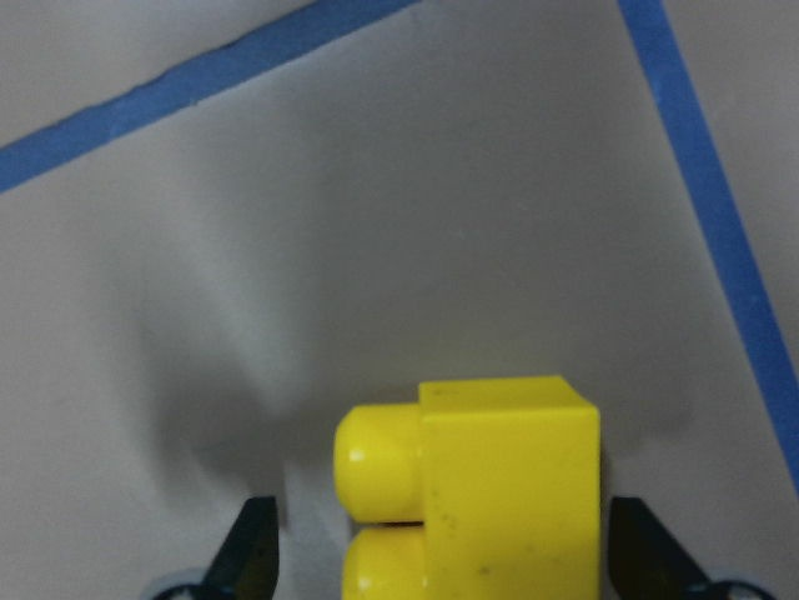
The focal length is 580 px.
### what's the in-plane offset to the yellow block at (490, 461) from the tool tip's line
Right by 7 mm / up by 26 mm.

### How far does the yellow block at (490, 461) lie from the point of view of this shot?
About 127 mm.

